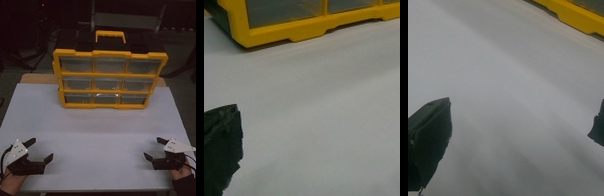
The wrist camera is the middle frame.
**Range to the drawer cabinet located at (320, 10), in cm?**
34.1 cm

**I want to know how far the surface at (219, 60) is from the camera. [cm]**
28.8 cm

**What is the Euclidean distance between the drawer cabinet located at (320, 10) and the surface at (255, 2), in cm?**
9.8 cm

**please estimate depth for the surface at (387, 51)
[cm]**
31.7 cm

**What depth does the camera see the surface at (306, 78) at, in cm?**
26.2 cm

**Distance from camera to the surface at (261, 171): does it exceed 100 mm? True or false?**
true

